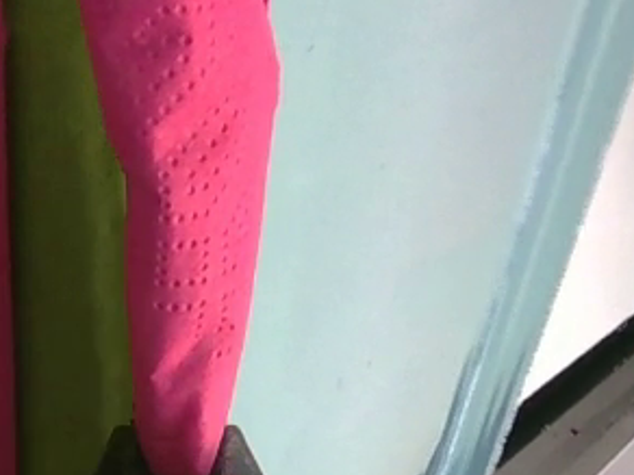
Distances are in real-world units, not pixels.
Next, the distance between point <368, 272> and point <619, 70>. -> ~14.0 cm
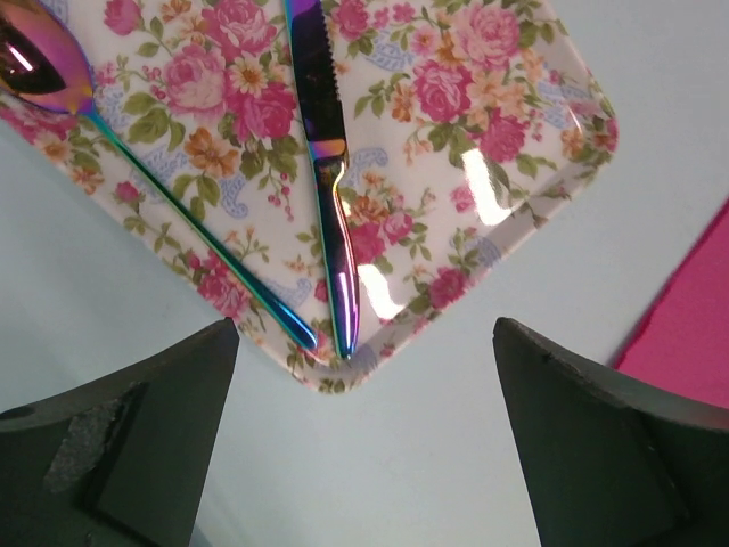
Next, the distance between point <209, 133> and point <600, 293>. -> ~23.9 cm
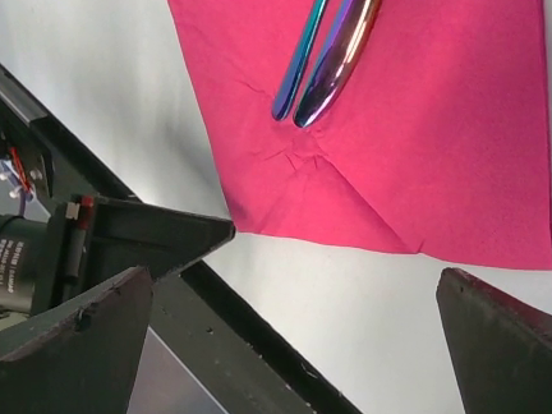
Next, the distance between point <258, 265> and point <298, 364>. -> ~9.5 cm
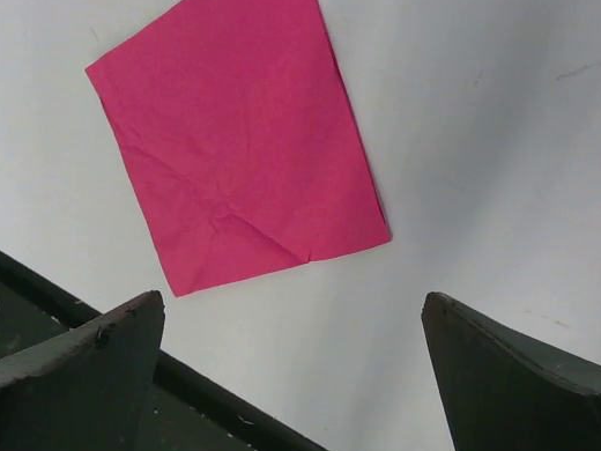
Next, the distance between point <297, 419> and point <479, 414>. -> ~28.2 cm
